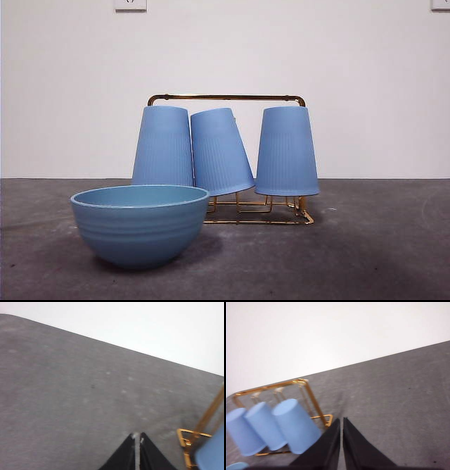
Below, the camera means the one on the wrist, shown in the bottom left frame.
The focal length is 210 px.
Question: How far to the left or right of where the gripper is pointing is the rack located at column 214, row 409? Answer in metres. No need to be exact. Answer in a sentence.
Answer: With respect to the gripper tips, the lateral displacement of the rack located at column 214, row 409 is 0.13 m to the right.

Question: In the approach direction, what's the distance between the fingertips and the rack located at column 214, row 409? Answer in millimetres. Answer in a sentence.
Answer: In the pointing direction, the distance still to close between the jaws and the rack located at column 214, row 409 is 228 mm.

